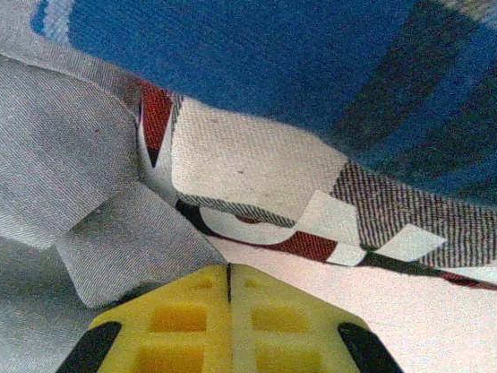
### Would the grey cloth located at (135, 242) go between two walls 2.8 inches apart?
yes

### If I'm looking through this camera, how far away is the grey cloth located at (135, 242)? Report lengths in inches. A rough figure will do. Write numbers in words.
four inches

